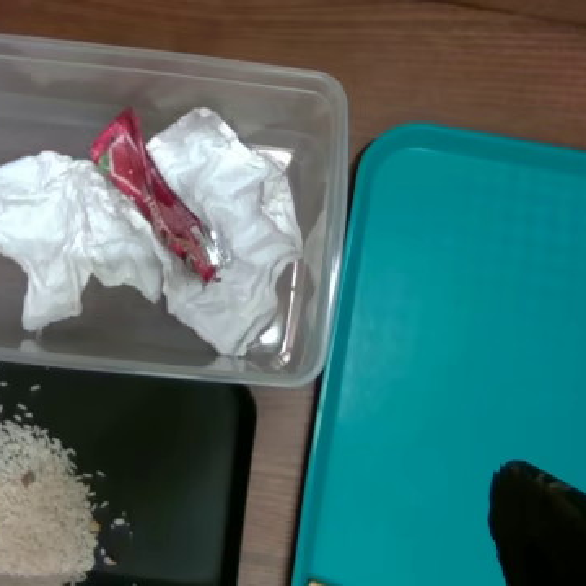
You're trying to reach the red packet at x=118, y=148. Move left or right? Answer in JSON.
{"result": "left"}
distance camera the red packet
I need it in centimeters. Answer in JSON.
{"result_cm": 36.4}
